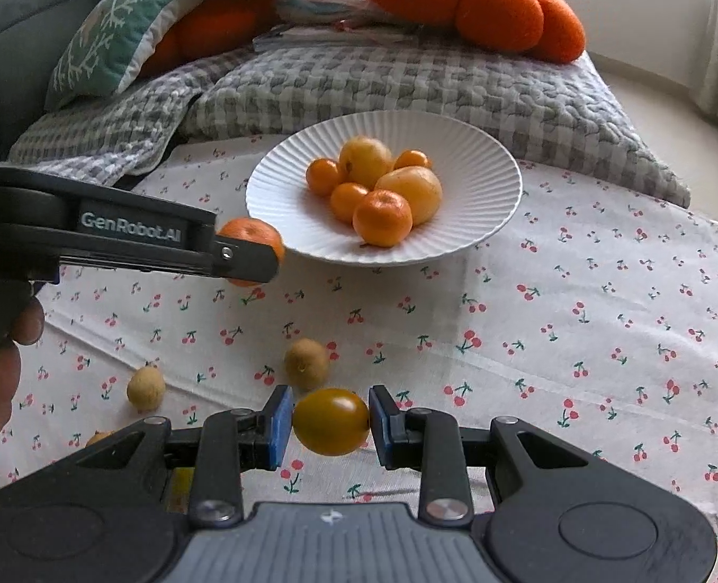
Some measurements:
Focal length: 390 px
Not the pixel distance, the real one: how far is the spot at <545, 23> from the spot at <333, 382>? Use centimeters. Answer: 48.9 centimeters.
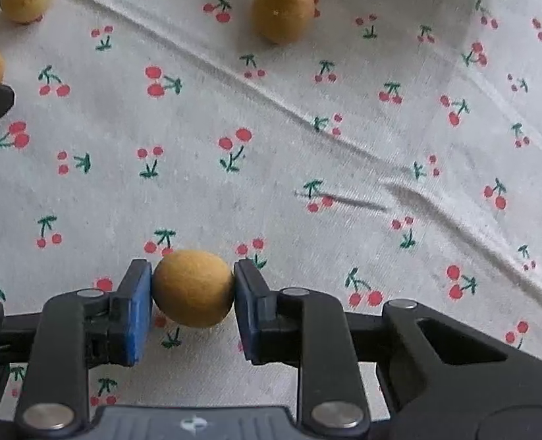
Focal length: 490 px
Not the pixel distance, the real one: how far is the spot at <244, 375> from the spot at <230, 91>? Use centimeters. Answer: 11.2 centimeters.
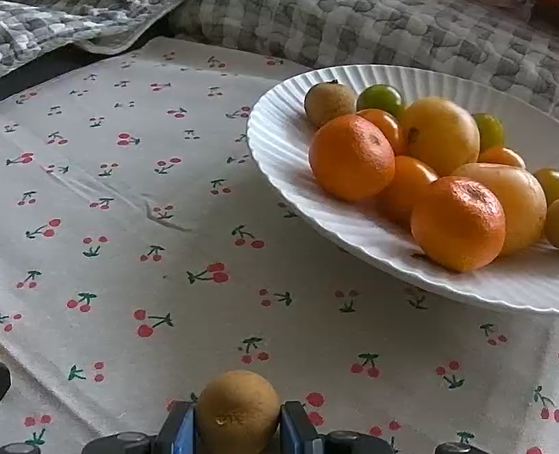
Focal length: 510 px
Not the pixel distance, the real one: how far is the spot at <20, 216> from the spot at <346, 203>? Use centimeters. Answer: 16.1 centimeters.
